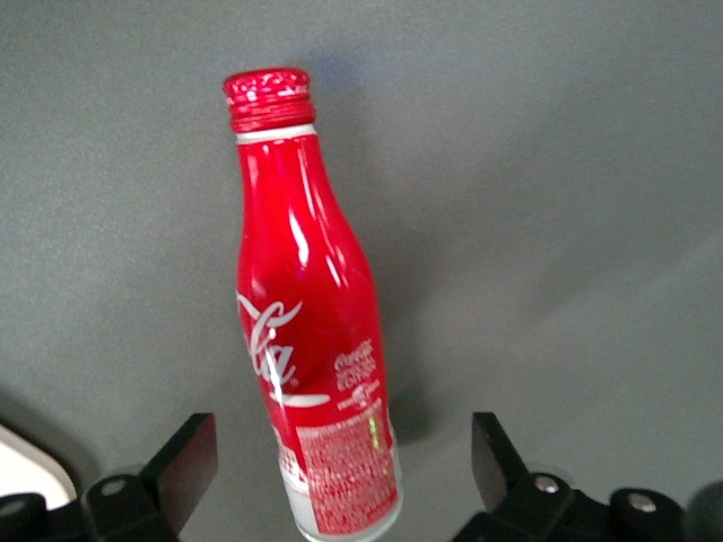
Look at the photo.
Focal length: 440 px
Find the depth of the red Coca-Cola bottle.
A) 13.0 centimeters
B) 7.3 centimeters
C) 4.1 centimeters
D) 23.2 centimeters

A

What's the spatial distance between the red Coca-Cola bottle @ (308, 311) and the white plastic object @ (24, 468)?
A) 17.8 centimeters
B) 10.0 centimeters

A

